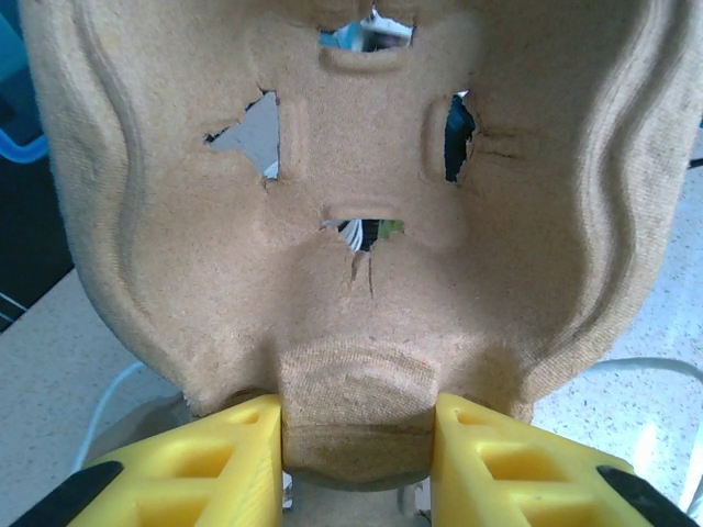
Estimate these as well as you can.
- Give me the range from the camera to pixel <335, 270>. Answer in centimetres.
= 10.5
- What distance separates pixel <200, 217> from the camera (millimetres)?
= 89
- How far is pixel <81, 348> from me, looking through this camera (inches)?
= 19.5
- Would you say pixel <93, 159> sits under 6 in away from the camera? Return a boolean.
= True
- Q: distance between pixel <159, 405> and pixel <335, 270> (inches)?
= 12.7
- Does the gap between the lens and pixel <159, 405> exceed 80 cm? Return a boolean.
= False
